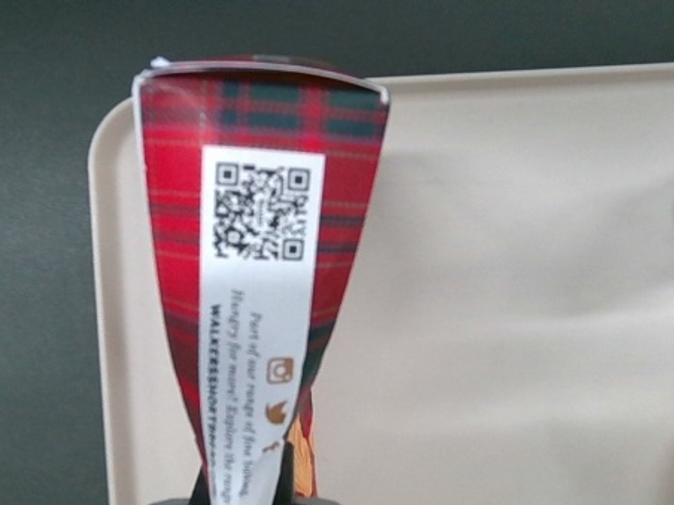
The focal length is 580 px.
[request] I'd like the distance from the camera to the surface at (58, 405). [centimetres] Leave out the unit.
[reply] 26.7
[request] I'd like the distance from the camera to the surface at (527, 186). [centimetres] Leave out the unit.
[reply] 29.0
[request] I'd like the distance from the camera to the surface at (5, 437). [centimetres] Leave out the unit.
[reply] 26.4
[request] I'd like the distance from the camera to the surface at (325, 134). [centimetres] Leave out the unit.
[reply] 9.9
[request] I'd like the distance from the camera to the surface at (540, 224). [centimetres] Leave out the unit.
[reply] 29.0
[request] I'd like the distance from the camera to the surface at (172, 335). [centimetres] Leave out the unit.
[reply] 10.4
